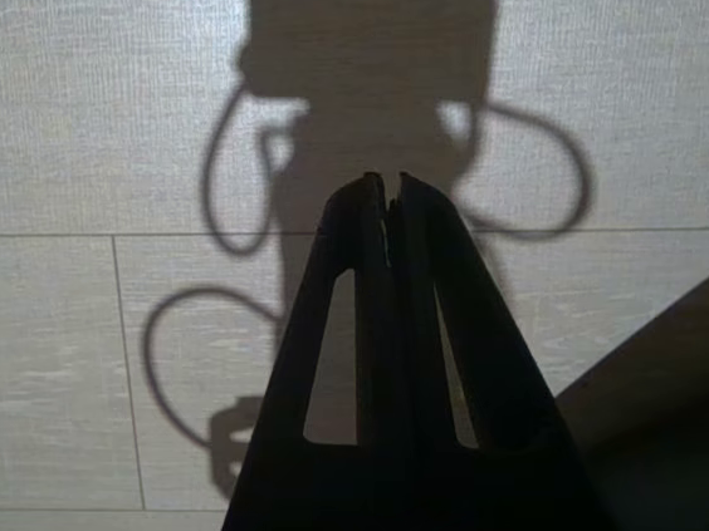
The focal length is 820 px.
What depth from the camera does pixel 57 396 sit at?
50.7cm

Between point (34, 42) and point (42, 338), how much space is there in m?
0.178

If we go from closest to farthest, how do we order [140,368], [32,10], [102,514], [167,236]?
[32,10] → [167,236] → [140,368] → [102,514]

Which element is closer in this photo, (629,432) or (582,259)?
(582,259)

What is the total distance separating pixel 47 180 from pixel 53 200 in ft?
0.040

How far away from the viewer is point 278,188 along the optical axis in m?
0.459

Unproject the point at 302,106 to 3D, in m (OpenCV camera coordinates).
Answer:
(-0.029, -0.087, 0.442)

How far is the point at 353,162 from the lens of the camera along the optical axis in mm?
455

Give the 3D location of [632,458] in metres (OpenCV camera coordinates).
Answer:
(0.164, 0.114, 0.498)

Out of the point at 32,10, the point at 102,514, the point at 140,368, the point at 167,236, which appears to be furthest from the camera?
the point at 102,514

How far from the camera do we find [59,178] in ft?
1.488

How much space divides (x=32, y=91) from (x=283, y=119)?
138 mm

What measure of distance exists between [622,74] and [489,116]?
73mm

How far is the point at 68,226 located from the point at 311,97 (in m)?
0.159

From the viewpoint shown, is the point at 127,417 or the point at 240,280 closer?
the point at 240,280

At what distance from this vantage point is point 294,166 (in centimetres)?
45.5

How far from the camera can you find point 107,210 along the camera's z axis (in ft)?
1.513

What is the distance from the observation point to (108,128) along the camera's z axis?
444 millimetres

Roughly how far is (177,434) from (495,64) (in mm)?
297

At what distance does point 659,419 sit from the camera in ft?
1.706

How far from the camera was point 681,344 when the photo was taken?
503mm

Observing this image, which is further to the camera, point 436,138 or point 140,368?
point 140,368

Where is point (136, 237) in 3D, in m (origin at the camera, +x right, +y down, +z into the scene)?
(-0.126, -0.016, 0.467)
